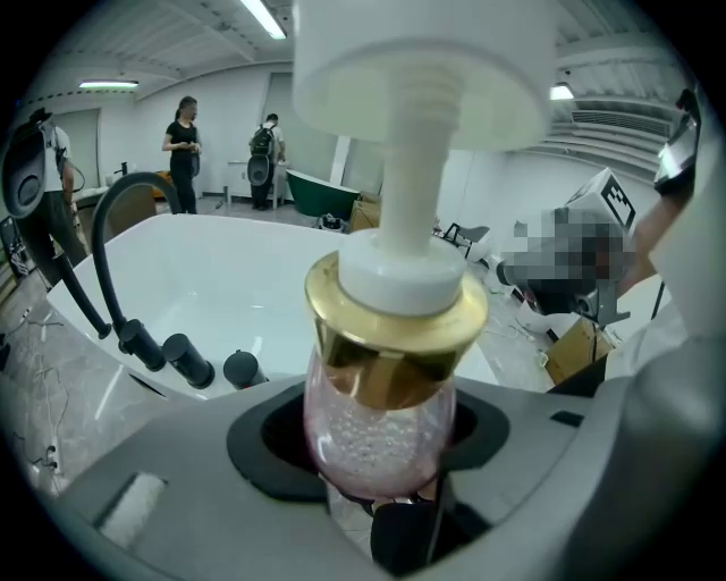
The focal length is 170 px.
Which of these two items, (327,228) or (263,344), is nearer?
(263,344)

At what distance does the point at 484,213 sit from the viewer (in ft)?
10.57

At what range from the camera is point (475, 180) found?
2.84 m

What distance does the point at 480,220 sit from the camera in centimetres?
331.6

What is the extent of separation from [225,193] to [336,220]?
2247mm

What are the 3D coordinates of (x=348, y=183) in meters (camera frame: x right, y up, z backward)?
(-0.312, 2.099, -3.081)

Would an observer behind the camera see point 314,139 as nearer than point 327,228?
No

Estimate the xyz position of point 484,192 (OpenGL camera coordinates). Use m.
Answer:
(2.585, 2.080, -2.952)

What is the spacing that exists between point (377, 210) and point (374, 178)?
61.20 inches

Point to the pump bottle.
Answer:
[386, 376]

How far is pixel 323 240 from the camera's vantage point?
755 millimetres

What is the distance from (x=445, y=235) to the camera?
228.2 centimetres

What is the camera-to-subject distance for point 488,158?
2.54m

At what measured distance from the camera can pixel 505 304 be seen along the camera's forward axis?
7.056ft

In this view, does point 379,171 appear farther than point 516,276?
Yes

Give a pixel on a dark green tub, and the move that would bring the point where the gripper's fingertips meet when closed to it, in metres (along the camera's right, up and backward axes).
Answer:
(323, 187), offset (-0.640, 1.627, -2.293)

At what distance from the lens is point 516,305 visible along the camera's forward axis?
2252mm

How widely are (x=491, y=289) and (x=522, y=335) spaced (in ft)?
2.66

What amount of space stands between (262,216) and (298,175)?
0.87 m
